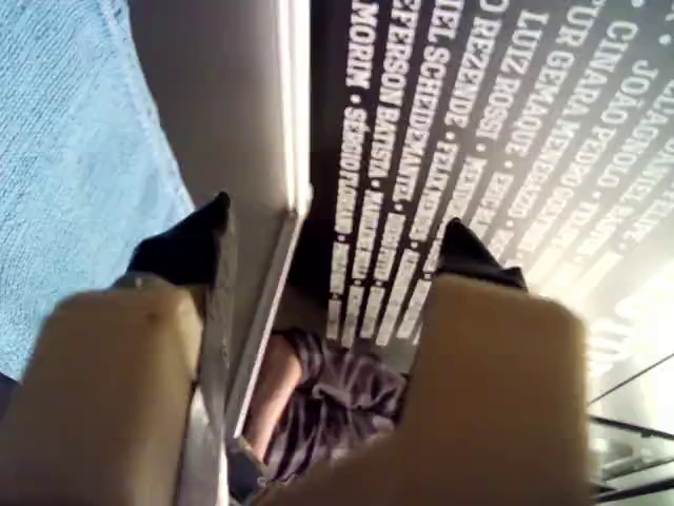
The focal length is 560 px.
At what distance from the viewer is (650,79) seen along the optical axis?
58.9 cm

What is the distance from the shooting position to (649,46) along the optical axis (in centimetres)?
55.9

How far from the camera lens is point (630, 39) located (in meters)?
0.558

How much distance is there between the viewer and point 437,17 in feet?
1.942
